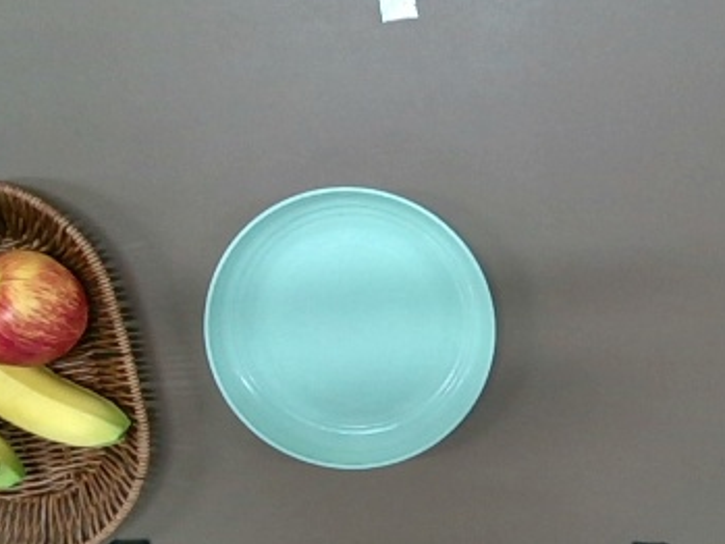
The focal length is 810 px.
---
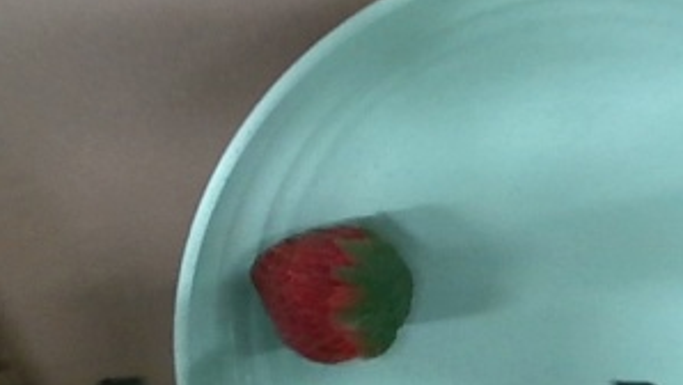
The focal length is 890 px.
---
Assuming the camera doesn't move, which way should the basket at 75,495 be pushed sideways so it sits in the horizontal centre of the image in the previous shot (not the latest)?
Right.
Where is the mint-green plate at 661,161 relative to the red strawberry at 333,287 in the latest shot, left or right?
Right.
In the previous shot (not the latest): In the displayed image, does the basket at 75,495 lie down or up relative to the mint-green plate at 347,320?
Down.
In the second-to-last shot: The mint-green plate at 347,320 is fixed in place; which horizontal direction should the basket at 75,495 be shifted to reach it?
Right.
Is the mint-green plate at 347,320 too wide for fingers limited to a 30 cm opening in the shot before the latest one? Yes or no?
No.
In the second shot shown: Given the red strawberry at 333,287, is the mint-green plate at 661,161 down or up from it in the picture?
Up.
